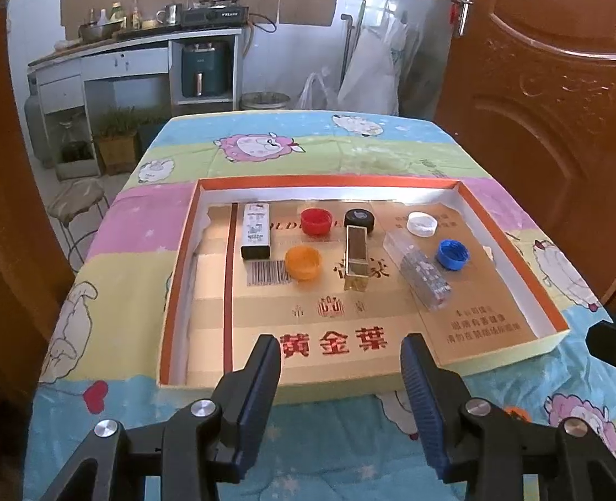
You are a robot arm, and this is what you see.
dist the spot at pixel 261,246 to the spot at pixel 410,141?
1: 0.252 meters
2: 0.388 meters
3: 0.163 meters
2
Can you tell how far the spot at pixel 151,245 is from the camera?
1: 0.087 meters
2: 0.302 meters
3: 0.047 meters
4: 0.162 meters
2
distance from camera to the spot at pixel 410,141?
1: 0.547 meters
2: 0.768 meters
1
